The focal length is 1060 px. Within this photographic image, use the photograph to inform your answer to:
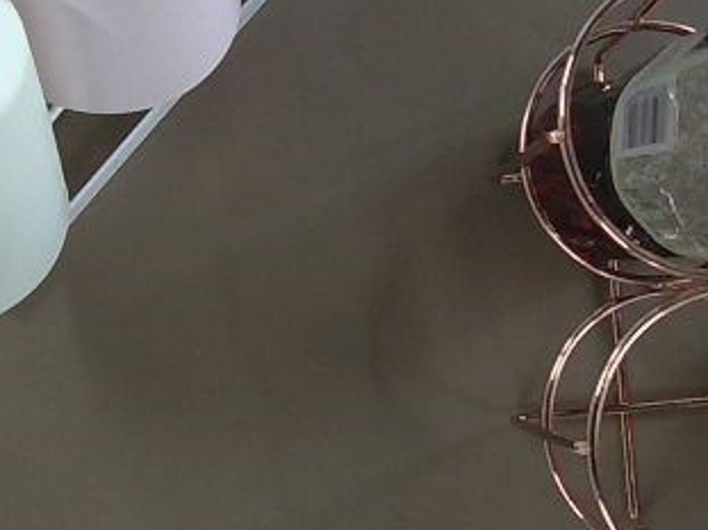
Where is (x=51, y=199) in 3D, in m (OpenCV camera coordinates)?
(-0.083, -0.018, 0.300)

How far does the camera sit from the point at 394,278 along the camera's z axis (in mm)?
405

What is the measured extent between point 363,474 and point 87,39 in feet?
0.646

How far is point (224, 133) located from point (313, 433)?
11.9cm

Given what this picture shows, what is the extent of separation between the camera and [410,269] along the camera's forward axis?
0.405 metres

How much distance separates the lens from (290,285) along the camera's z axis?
40.4 centimetres

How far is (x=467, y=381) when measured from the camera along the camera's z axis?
0.404 meters

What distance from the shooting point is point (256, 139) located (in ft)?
1.335

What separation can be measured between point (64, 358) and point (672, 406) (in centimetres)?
23.1

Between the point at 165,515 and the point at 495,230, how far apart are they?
163mm

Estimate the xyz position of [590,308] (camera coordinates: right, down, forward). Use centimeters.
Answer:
(9.2, 1.7, 40.6)

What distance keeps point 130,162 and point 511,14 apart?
0.513ft

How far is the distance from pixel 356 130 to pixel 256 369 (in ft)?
0.323

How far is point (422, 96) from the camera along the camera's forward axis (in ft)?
1.343

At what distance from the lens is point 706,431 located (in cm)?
40.5

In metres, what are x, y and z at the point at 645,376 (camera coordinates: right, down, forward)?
(0.114, 0.044, 0.406)

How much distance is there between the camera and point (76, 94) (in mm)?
293

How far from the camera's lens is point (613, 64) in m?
0.411
